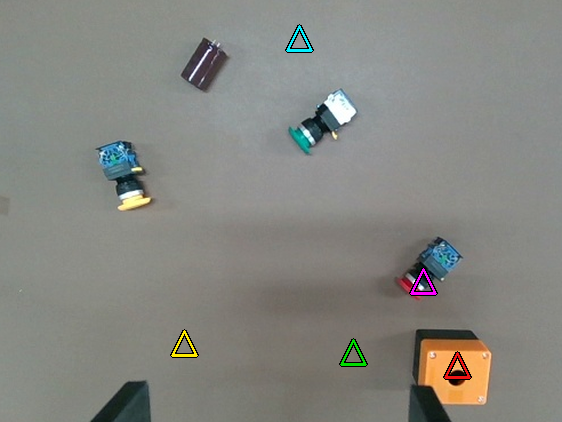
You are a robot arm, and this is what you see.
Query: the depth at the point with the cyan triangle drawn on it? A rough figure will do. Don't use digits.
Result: fifty-two centimetres
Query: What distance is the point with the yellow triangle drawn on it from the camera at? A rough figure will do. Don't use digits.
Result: fifty-nine centimetres
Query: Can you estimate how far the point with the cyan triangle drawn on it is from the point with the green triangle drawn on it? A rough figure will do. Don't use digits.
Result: forty centimetres
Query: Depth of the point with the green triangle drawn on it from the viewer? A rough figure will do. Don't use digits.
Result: fifty-eight centimetres
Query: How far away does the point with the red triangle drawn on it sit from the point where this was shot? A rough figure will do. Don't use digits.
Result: fifty-one centimetres
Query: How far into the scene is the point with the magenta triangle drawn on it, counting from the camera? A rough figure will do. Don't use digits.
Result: fifty-three centimetres
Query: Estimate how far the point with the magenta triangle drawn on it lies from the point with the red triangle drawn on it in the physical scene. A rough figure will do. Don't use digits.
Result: eleven centimetres
